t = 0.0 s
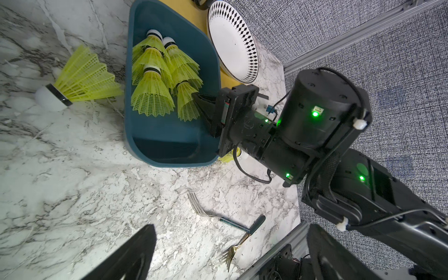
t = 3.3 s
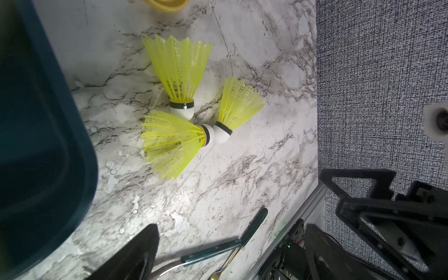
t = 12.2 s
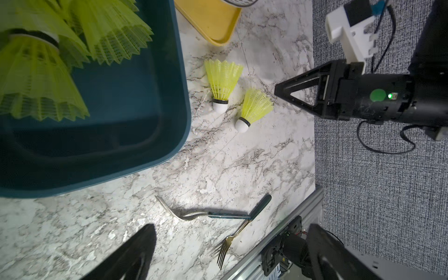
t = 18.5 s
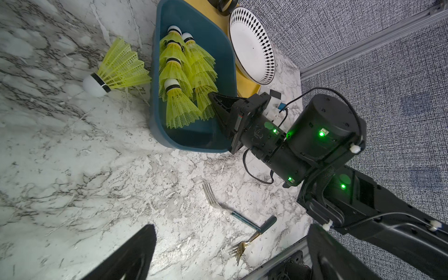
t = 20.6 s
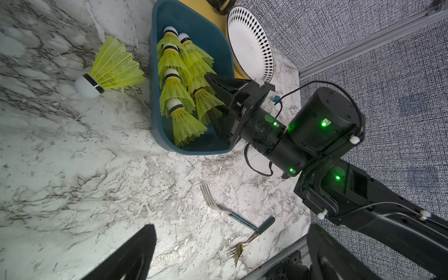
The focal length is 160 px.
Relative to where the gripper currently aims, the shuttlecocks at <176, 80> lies 9 centimetres to the left and 6 centimetres up.
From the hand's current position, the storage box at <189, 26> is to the left.
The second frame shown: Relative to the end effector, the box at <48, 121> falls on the left.
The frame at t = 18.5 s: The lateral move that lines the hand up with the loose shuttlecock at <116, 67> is 15 centimetres to the left.
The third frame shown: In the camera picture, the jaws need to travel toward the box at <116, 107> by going up.
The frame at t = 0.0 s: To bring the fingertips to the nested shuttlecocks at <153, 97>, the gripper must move 11 centimetres to the left, 4 centimetres up and 17 centimetres forward.
